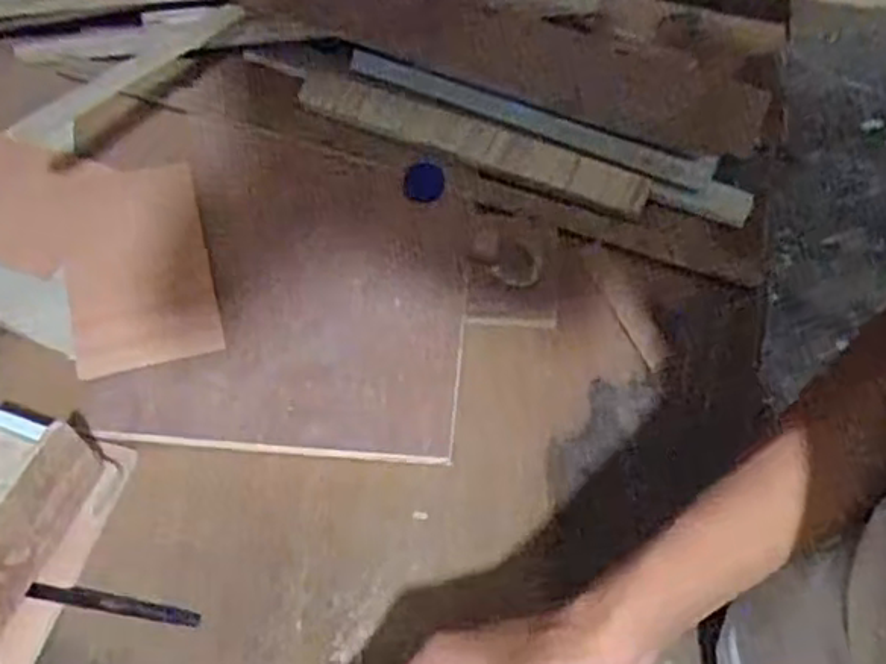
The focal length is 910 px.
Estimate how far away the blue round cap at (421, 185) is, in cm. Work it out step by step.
Edges: (402, 182), (445, 182)
Real span ≈ 3.3 cm
Span in the image = 445 - 402 = 43 px
Distance from the camera = focal length * real span / span in the image = 910 * 3.3 / 43 = 69.8 cm
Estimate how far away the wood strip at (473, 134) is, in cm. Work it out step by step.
Edges: (302, 83), (647, 199)
Real span ≈ 28.8 cm
Span in the image = sqrt((647 - 302)^2 + (199 - 83)^2) = 364 px
Distance from the camera = focal length * real span / span in the image = 910 * 28.8 / 364 = 72.0 cm
